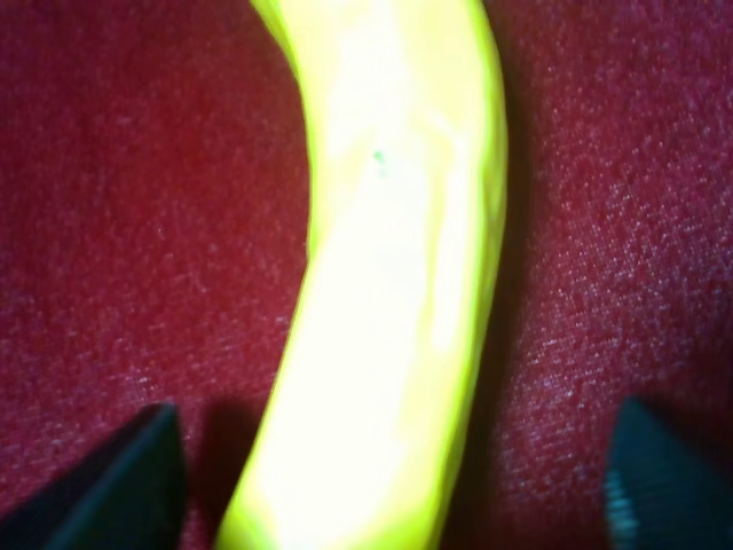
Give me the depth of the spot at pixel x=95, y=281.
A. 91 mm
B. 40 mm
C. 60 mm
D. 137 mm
D
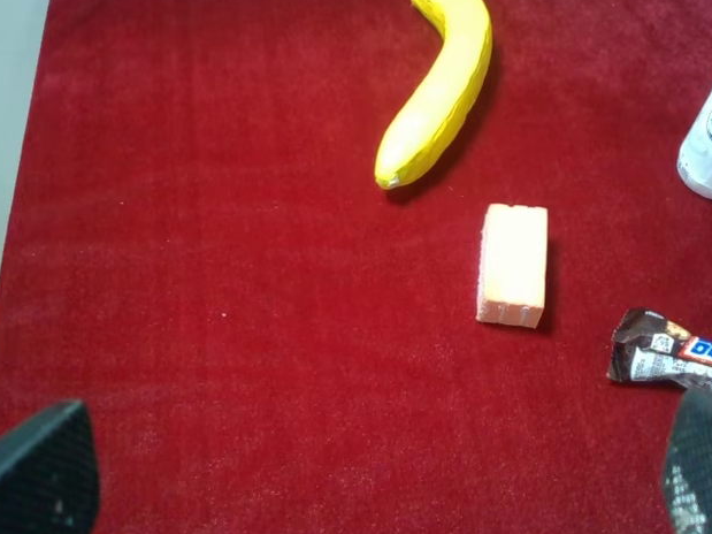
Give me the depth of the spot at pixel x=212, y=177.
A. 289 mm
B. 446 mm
B
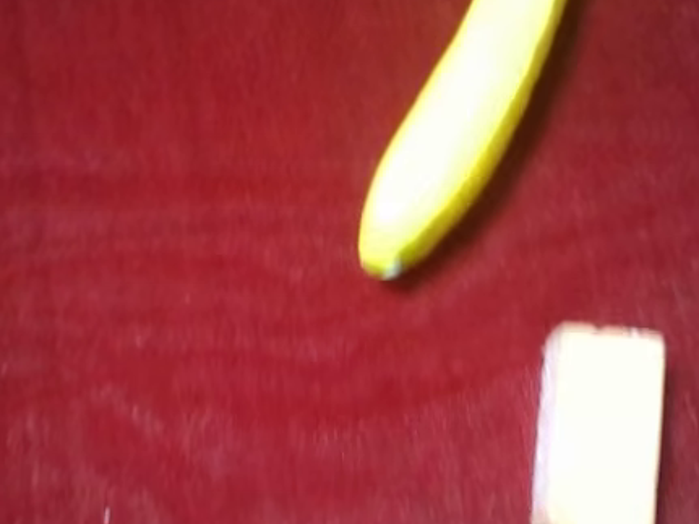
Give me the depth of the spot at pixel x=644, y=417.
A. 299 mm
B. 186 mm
A
